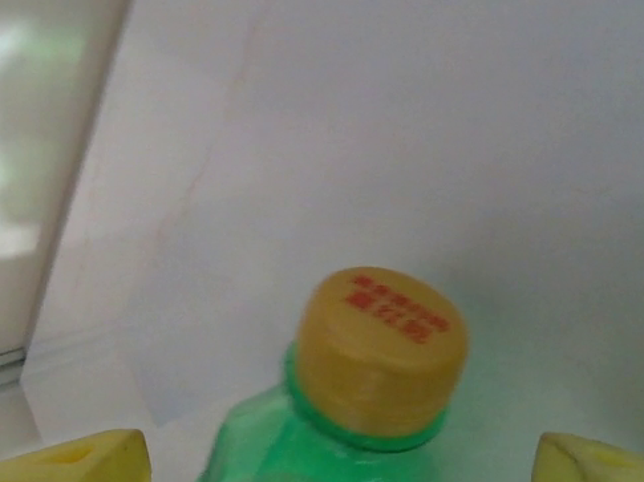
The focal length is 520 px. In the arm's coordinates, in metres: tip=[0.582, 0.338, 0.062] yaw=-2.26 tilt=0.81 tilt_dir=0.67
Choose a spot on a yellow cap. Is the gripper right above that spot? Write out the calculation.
Yellow cap: at (377, 352)
Where the gripper would land: (342, 457)
Offset right in the picture ≈ 0.007 m
Offset up in the picture ≈ 0.023 m
Picture right, in the arm's axes = (cos(yaw), sin(yaw)) = (cos(-2.26), sin(-2.26)) = (-0.636, -0.772)
Picture up, in the arm's axes = (-sin(yaw), cos(yaw)) = (0.772, -0.636)
Move = offset right · picture right + offset up · picture up = 0.007 · (-0.636, -0.772) + 0.023 · (0.772, -0.636) = (0.013, -0.020) m
New position = tip + move = (0.582, 0.338) + (0.013, -0.020) = (0.595, 0.318) m
Distance to move = √(0.013² + (-0.020)²) = 0.024 m
Lined up (within 0.02 m)? 0.024 ≥ 0.02, so no
